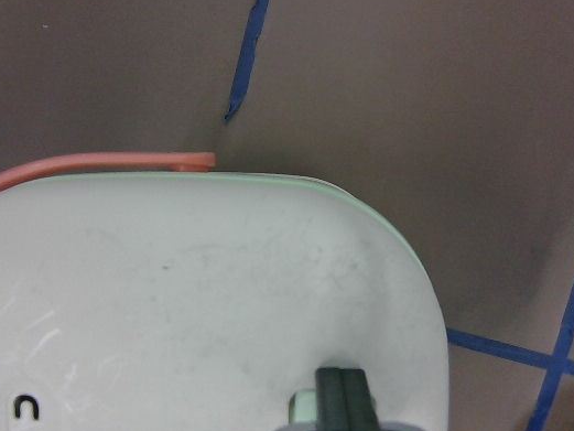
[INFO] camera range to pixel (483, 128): 317 mm
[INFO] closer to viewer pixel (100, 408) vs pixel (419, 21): Pixel (100, 408)
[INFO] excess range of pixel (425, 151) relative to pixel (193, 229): 165 mm
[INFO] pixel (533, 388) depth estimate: 333 mm
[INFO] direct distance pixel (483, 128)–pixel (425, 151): 38 mm
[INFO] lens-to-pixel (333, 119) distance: 326 mm
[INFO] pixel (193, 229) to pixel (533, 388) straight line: 284 mm
